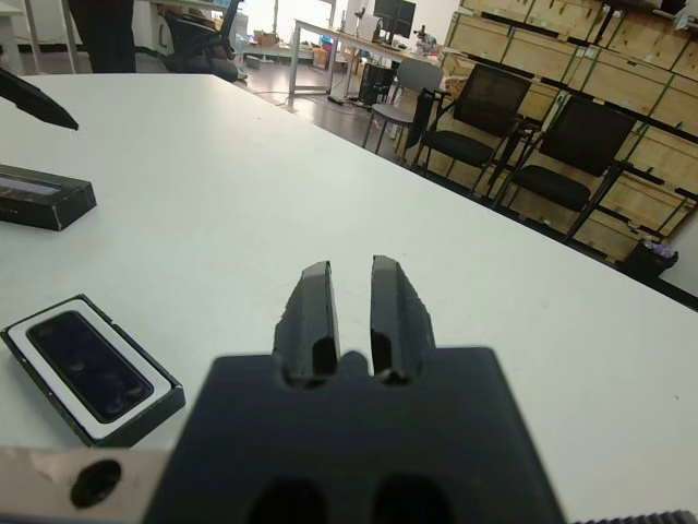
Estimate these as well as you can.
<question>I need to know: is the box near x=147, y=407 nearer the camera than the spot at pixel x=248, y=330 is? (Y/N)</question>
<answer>Y</answer>
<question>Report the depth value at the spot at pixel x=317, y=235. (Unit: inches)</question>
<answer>That's 15.2 in.</answer>
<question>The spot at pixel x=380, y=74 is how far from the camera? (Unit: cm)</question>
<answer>Roughly 339.7 cm.</answer>
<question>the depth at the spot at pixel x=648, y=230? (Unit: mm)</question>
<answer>Its depth is about 2118 mm.</answer>
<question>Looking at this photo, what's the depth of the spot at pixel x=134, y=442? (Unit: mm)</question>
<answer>The camera is 180 mm from the spot at pixel x=134, y=442.</answer>
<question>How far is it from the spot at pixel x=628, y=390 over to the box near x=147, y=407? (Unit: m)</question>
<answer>Around 0.401 m.</answer>
